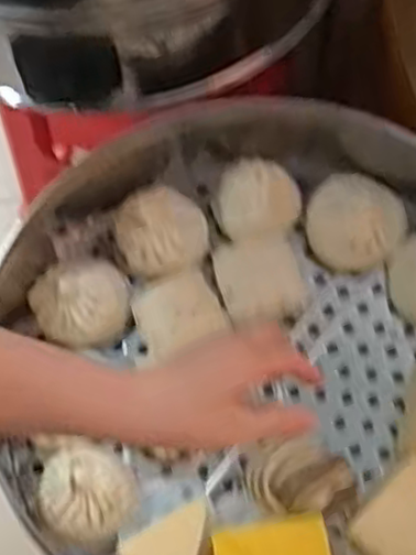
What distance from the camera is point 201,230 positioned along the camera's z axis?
749mm

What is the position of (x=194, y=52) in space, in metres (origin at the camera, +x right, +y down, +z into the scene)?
(-0.012, -0.214, 0.789)

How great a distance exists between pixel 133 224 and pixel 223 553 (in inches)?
13.23

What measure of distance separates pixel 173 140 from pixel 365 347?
29.1cm

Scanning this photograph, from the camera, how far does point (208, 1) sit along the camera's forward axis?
693 mm

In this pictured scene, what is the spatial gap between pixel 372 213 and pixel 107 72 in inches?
10.95

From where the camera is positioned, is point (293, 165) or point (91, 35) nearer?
point (91, 35)

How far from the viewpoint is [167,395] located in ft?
1.370

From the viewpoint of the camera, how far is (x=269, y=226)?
775mm

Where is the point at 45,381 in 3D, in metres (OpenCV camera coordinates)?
(-0.086, 0.056, 0.394)

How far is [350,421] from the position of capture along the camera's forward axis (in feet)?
2.311

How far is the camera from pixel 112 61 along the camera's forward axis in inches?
28.01

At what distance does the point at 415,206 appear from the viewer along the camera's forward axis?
2.622ft

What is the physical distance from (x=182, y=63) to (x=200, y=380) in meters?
0.448

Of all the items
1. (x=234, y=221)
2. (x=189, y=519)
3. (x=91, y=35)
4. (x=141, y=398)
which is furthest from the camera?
(x=234, y=221)

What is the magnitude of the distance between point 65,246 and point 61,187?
0.079 m

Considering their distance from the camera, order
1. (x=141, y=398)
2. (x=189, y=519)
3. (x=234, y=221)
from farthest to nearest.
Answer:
(x=234, y=221) > (x=189, y=519) > (x=141, y=398)

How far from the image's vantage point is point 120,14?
67.8 centimetres

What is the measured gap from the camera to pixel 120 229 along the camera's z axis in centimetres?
76.5

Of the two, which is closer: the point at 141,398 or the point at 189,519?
the point at 141,398

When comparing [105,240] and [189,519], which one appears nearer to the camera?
[189,519]

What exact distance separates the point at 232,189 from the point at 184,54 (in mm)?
139

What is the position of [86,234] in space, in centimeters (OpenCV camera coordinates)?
(-12.6, -4.1, 80.3)
